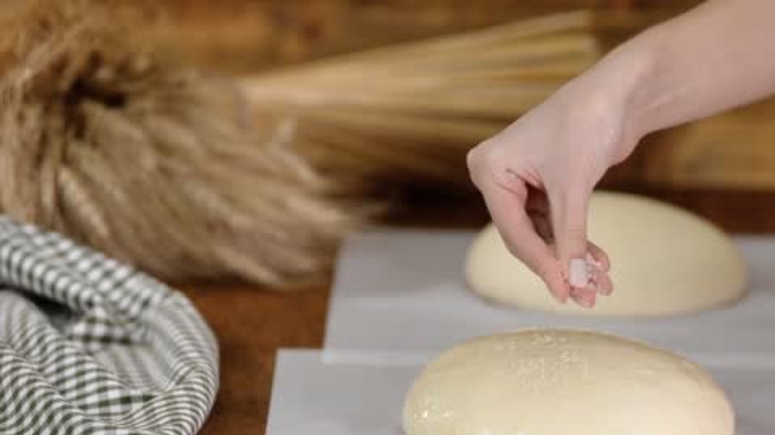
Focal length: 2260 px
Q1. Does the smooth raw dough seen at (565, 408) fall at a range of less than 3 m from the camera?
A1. yes

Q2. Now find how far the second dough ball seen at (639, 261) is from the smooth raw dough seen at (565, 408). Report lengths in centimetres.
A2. 30.9 cm

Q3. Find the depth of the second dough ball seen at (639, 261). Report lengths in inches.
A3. 65.4 in

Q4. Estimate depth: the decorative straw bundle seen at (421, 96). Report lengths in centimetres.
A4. 189.0 cm

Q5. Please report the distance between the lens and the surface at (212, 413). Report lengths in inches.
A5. 57.8 in

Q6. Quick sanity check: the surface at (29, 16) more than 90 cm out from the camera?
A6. yes

